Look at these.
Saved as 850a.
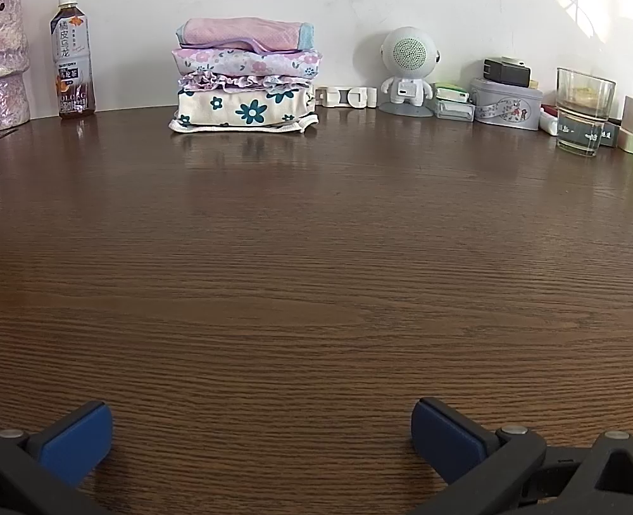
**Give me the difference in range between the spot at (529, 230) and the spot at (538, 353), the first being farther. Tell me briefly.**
About 123mm further away.

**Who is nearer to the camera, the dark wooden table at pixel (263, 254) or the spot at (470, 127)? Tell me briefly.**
The dark wooden table at pixel (263, 254) is closest.

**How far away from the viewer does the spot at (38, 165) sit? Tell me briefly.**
That's 446mm.

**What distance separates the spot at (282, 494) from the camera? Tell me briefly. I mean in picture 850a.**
Depth: 132mm.

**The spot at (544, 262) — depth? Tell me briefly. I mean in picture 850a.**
278mm.

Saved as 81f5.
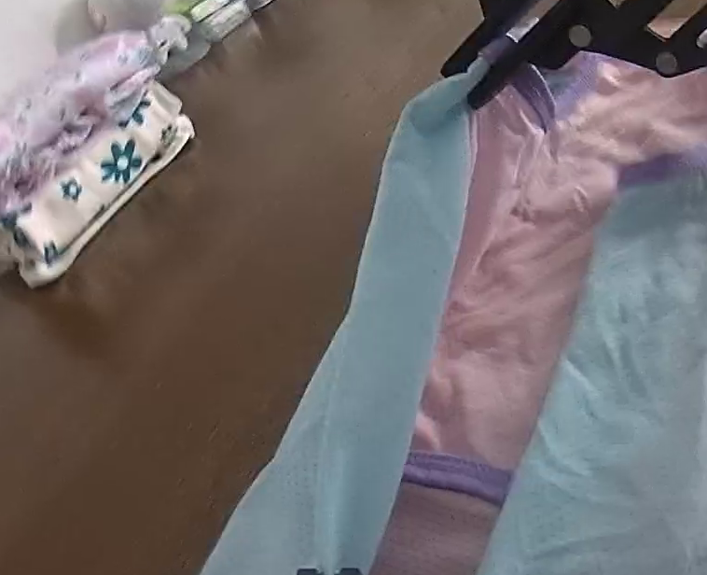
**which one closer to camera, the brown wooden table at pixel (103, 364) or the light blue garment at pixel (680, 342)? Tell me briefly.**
The light blue garment is nearer the lens.

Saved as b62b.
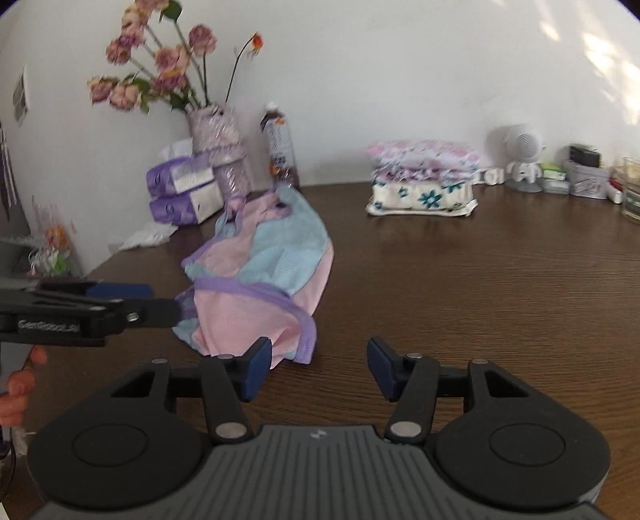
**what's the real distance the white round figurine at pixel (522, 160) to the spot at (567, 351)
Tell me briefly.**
About 456mm apart.

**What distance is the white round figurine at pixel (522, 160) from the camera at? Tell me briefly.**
About 463mm from the camera.

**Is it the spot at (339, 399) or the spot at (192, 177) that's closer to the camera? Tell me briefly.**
I'd say the spot at (339, 399).

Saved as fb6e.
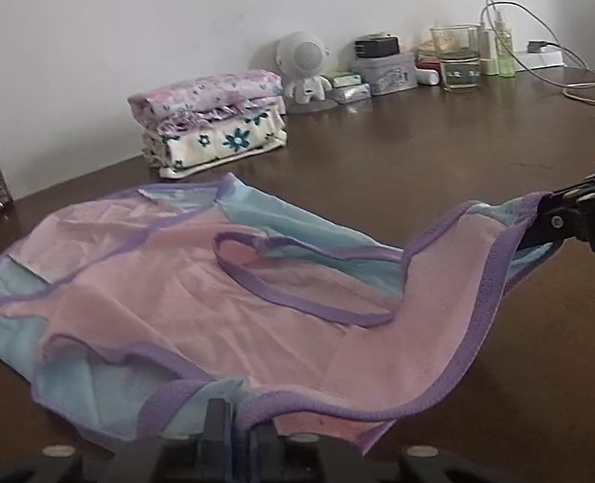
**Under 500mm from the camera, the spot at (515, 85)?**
Nope.

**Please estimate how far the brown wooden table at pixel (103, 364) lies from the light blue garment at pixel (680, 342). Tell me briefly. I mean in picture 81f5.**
Approximately 264mm.

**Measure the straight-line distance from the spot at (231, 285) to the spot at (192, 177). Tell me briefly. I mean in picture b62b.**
About 395mm, straight-line.

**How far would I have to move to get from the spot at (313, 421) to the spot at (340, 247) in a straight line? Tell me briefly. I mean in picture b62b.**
Roughly 247mm.

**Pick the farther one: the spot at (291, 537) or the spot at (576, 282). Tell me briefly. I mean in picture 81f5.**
The farther one is the spot at (576, 282).

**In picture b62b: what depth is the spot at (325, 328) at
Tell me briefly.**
Somewhere near 256mm.

